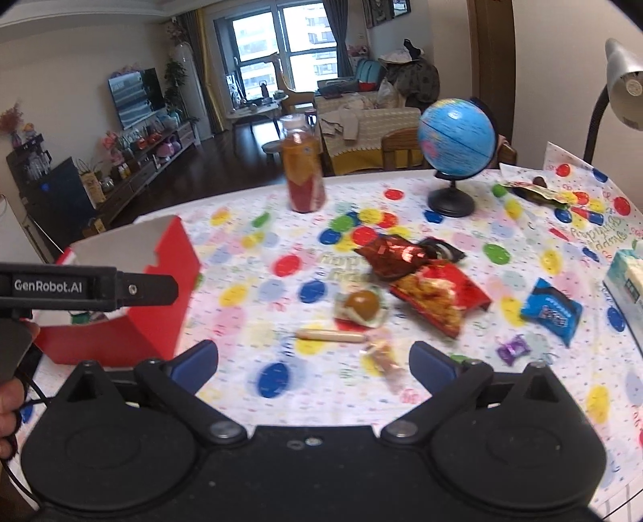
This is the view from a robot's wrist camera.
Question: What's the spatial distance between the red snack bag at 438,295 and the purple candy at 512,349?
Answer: about 11.4 centimetres

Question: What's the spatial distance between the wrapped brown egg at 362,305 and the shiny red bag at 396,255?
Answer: about 7.7 centimetres

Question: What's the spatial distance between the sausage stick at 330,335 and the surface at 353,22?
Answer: about 489.5 centimetres

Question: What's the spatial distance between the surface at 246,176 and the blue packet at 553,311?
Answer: about 283.3 centimetres

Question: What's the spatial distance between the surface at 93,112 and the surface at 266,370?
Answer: about 345.1 centimetres

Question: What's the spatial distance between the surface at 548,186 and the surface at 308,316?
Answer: about 62.4 centimetres

